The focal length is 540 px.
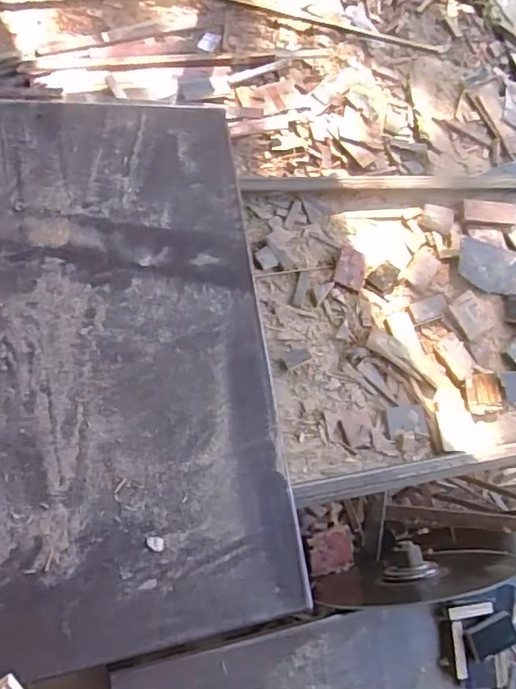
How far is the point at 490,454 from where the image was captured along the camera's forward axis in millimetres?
845

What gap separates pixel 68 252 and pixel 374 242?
1.677 ft

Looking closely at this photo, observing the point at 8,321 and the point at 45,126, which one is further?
the point at 45,126

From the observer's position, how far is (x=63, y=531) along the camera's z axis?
61.6 centimetres

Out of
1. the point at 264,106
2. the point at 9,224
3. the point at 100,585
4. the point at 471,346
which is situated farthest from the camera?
the point at 264,106

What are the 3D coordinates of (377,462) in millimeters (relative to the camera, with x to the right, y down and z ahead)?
(175, 171, 793)

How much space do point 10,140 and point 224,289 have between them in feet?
1.184

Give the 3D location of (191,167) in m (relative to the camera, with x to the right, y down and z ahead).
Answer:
(-0.100, -0.265, 0.791)

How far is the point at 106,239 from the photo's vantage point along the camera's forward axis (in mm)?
728

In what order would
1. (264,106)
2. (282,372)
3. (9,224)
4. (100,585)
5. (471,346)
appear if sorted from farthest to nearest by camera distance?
1. (264,106)
2. (471,346)
3. (282,372)
4. (9,224)
5. (100,585)

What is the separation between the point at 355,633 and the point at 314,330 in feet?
1.369

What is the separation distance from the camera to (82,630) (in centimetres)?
60.0

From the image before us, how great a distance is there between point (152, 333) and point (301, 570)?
0.349m

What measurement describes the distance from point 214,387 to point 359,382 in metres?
0.254

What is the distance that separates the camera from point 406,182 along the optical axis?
954 mm

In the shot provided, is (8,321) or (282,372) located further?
(282,372)

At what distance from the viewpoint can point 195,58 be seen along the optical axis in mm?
1670

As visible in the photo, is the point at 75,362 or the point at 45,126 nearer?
the point at 75,362

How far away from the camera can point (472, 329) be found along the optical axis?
93.4 cm

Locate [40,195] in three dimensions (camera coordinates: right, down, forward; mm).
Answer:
(-295, -203, 722)

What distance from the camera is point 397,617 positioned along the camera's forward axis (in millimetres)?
694

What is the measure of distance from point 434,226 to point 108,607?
30.93 inches

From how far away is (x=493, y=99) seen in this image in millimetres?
2182
